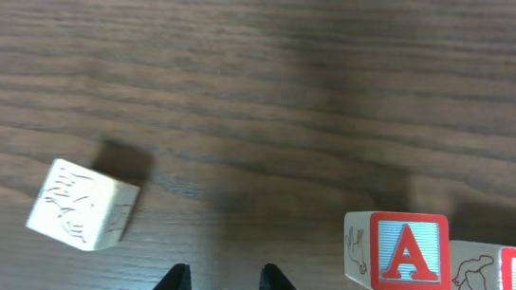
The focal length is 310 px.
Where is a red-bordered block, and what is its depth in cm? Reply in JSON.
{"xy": [408, 235], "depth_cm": 11.6}
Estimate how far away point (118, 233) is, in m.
0.143
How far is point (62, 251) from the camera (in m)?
0.152
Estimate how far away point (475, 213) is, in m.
0.144
